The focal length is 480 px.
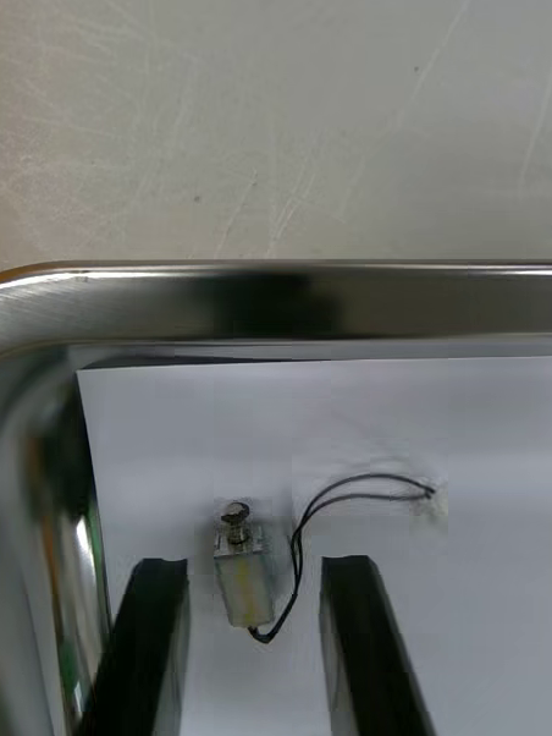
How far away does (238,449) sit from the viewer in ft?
0.36

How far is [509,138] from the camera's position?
96 mm

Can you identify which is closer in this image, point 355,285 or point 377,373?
point 355,285

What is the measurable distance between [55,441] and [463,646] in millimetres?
118

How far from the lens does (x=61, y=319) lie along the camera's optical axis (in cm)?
7.0

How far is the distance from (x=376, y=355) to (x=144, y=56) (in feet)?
0.24

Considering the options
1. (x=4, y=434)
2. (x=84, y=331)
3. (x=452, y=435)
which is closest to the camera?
(x=84, y=331)

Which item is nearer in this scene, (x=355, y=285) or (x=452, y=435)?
(x=355, y=285)

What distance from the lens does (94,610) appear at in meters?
0.12

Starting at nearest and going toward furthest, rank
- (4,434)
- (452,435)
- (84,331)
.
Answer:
1. (84,331)
2. (4,434)
3. (452,435)

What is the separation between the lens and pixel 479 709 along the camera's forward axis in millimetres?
140

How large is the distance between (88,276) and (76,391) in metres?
0.04

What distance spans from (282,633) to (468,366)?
83 millimetres

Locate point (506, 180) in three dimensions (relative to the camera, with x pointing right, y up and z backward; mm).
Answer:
(47, 39, -98)

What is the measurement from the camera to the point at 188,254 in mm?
99

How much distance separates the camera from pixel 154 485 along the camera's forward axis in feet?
0.36

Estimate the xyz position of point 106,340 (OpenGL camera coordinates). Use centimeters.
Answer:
(-2.6, 0.4, -7.2)

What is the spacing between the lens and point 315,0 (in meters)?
0.09

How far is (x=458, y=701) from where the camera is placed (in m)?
0.14

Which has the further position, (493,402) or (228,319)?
(493,402)

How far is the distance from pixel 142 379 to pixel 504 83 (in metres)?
0.10

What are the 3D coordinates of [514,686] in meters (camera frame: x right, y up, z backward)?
(0.067, -0.089, -0.139)

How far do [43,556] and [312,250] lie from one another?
0.293ft
